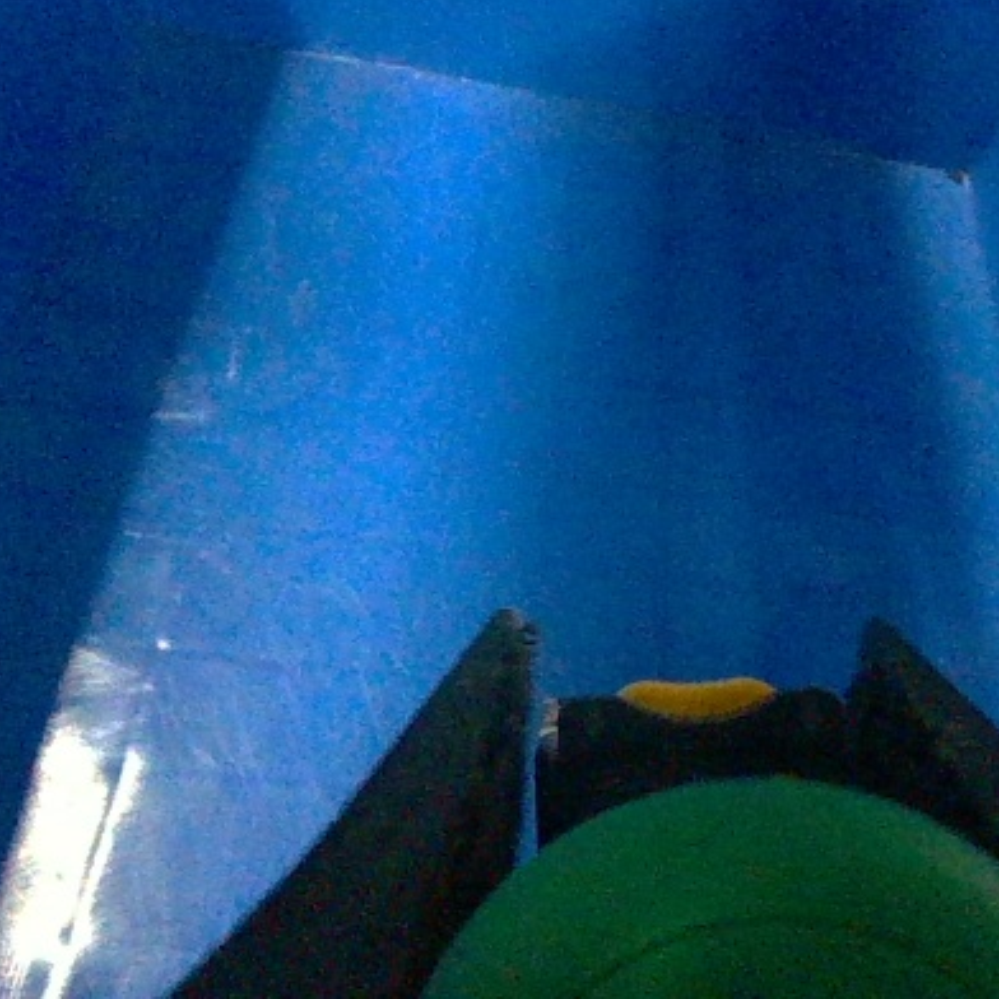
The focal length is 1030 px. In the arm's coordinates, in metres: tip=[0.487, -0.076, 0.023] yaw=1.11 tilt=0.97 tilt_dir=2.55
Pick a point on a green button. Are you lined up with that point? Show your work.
Green button: at (776, 898)
Going straight down, the gripper lands at: (499, 791)
Offset right in the picture ≈ -0.004 m
Offset up in the picture ≈ -0.022 m
Picture right, in the arm's axes = (cos(yaw), sin(yaw)) = (cos(1.11), sin(1.11)) = (0.445, 0.896)
Picture up, in the arm's axes = (-sin(yaw), cos(yaw)) = (-0.896, 0.445)
Move = offset right * picture right + offset up * picture up = -0.004 * (0.445, 0.896) + (-0.022) * (-0.896, 0.445) = (0.018, -0.013) m
Goal = tip + move = (0.487, -0.076) + (0.018, -0.013) = (0.505, -0.089) m
Length of the move = sqrt(0.018^2 + (-0.013)^2) = 0.022 m
Lined up (within 0.02 m)? 0.022 >= 0.02, so no
